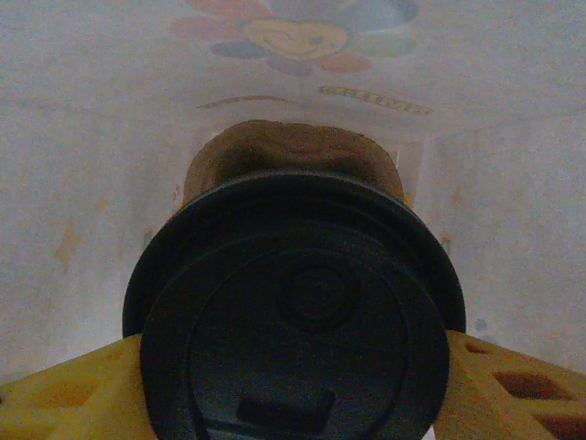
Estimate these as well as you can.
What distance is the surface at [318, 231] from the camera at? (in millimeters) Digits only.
73

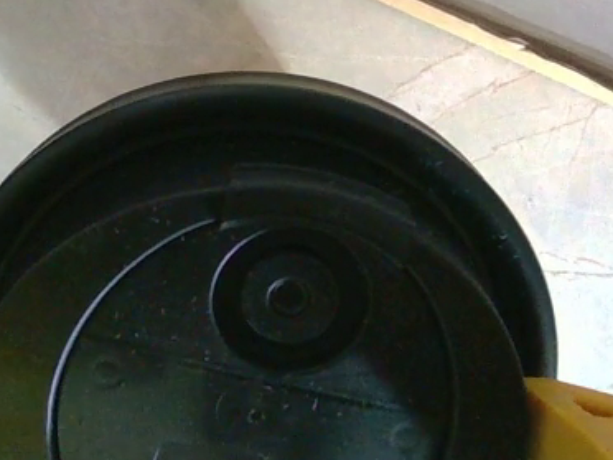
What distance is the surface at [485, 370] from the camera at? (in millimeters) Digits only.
85

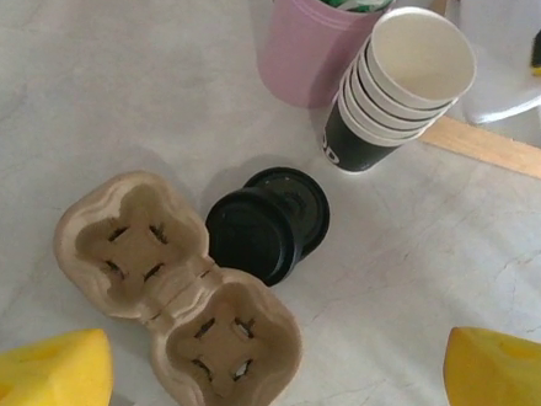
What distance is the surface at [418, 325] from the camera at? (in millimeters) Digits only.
478

